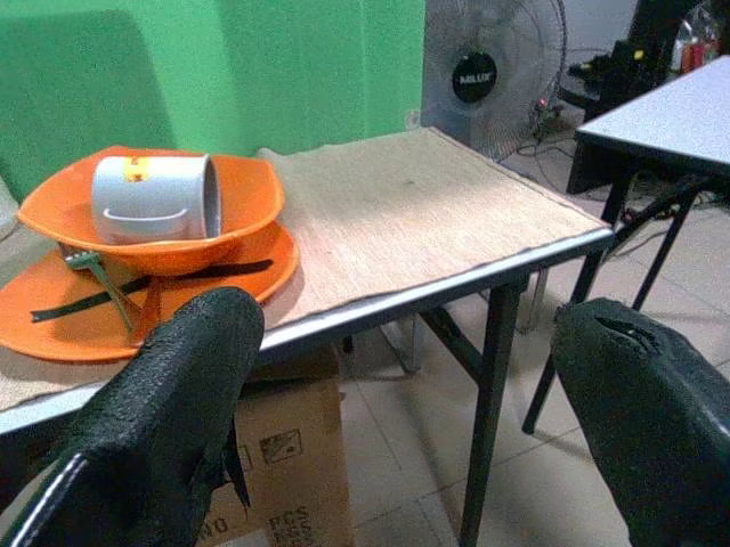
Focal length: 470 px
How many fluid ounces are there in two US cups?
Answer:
There are 16 US fluid ounces in two US cups.
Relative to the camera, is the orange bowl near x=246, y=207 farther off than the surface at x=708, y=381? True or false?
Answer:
True
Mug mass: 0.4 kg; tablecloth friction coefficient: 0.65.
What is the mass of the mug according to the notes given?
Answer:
The mug's mass is given as 0.4 kg.
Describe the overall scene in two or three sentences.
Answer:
A cloth-covered table stands against a bright wall, holding an orange plate, an orange bowl with a mug lying in it, and a fork. A large fan and another table are in the background, and a cardboard box sits on the tiled floor below. Two dark gripper fingers reach into the view from the bottom.
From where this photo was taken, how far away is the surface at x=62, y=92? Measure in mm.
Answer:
479
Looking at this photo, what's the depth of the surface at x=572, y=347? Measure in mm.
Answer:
95
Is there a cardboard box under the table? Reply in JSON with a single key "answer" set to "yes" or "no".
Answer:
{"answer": "yes"}
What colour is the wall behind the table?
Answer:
The wall behind the table is green.
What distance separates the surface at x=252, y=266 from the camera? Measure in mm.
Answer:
376
